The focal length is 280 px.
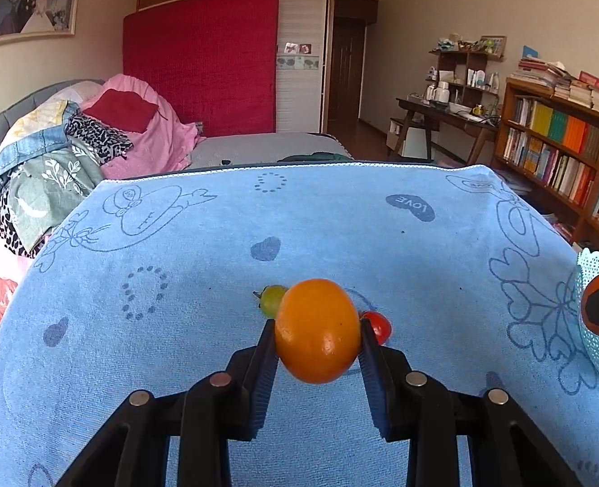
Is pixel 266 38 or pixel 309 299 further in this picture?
pixel 266 38

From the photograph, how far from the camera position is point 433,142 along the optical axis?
2.517 metres

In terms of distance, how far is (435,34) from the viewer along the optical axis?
2.129m

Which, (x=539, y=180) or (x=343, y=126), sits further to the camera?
(x=343, y=126)

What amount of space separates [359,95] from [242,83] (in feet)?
10.538

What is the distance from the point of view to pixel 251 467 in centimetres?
12.1

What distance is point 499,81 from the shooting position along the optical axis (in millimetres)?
1453

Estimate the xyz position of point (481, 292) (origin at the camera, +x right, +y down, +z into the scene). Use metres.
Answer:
(0.182, 0.048, 0.233)

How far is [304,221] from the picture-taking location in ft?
1.067

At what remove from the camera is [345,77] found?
4.664m

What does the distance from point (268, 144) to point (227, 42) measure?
1559 millimetres

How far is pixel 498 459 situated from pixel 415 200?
38.3 cm

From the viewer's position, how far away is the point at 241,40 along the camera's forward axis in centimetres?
226.1

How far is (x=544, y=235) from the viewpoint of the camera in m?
0.318

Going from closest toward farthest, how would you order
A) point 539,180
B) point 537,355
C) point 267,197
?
point 537,355 → point 267,197 → point 539,180

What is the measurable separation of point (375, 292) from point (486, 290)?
0.402 ft

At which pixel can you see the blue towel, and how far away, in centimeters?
(366, 237), 30.2 centimeters

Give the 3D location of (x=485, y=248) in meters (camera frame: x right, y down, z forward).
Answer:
(0.226, 0.004, 0.285)
